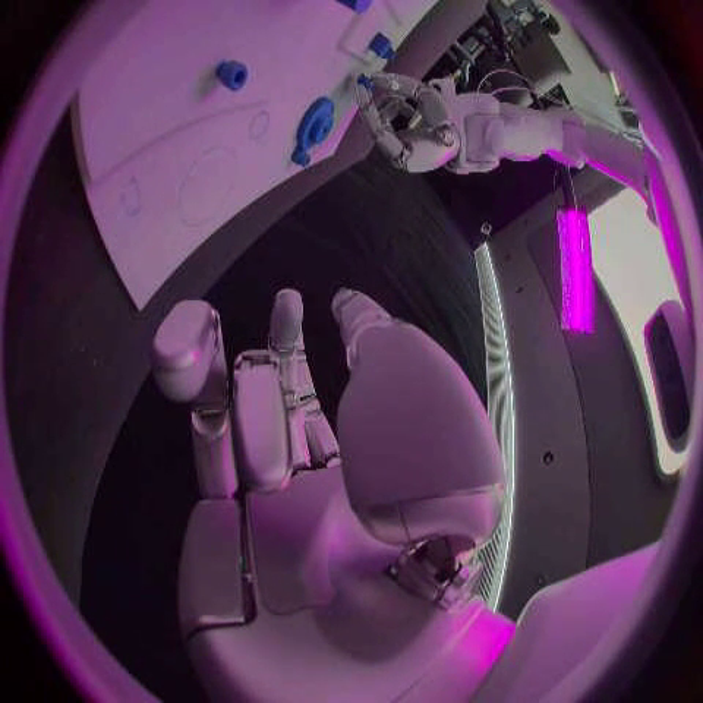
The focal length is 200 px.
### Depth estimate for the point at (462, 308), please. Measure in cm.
174.4cm

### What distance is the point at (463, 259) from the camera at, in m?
2.165m

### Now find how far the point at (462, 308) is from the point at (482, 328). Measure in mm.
601mm

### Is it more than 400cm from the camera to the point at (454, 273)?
no

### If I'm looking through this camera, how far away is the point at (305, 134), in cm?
17.6cm

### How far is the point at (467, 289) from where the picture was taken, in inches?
79.0in

